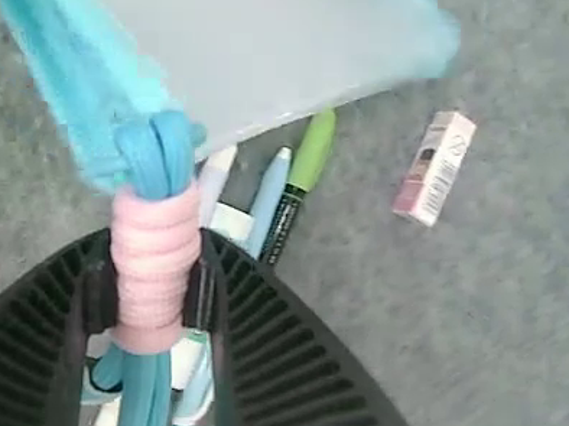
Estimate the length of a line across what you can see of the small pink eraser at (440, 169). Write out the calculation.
Physical span ≈ 2.3 cm
Edge pixels: (415, 157), (456, 176)
Apparent span = √((456 - 415)² + (176 - 157)²) = 45 px
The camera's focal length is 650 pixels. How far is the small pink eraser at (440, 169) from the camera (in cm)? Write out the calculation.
Depth = focal length · physical span / apparent span = 650 · 2.3 / 45 = 33.2 cm
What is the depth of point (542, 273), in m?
0.379
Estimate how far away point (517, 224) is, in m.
0.374
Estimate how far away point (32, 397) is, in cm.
8.8
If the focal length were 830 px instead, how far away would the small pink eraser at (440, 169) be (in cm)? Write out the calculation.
Depth = focal length · physical span / apparent span = 830 · 2.3 / 45 = 42.4 cm
